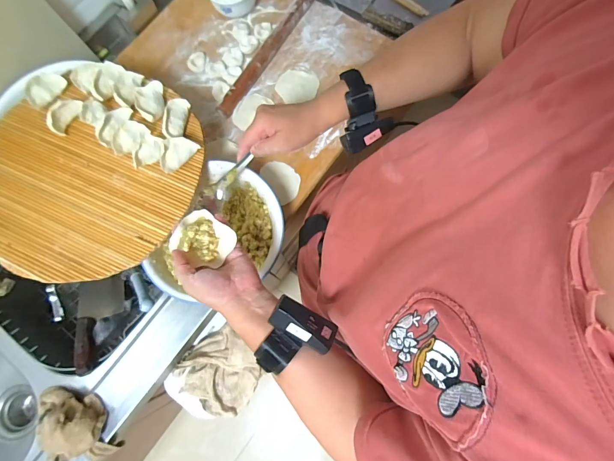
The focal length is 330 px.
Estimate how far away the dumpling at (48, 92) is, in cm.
52.2
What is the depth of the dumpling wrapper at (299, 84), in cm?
63.7
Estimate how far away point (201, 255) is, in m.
0.395
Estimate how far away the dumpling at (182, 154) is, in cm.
48.6
